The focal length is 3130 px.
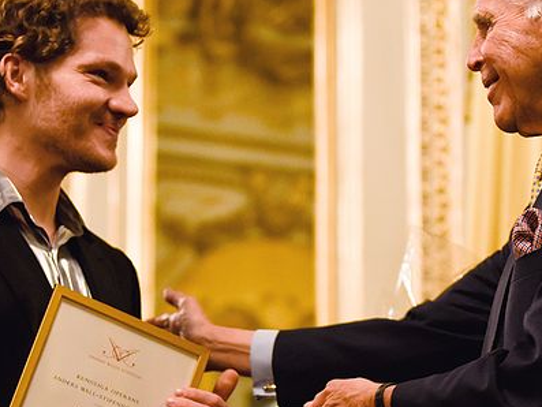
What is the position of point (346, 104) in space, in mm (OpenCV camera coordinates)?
(261, -344, 10870)

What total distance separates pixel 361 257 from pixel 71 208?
4884mm

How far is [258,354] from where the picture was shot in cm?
589

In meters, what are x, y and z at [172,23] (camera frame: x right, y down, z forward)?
(-0.44, -0.81, 14.15)

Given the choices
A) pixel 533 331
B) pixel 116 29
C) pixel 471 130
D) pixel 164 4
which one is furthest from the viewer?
pixel 164 4

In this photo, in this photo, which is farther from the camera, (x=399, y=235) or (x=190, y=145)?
(x=190, y=145)

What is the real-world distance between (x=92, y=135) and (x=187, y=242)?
956cm

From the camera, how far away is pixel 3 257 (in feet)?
16.7

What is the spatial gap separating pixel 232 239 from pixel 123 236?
3.82m

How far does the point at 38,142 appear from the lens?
5.49 m

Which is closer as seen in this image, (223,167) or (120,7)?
(120,7)

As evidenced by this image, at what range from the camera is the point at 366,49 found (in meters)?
10.8

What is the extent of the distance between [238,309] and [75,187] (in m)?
4.09

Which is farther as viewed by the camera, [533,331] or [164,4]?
[164,4]

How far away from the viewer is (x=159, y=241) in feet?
48.9

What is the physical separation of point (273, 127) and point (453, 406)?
1136 cm

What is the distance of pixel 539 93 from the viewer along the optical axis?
512cm

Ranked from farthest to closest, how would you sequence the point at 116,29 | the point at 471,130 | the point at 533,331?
the point at 471,130 → the point at 116,29 → the point at 533,331

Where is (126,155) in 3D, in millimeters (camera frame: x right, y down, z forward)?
(-544, -182, 11772)

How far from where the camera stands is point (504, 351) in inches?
178

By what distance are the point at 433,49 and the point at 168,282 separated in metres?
4.96

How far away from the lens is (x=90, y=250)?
18.7ft

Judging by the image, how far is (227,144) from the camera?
50.1ft
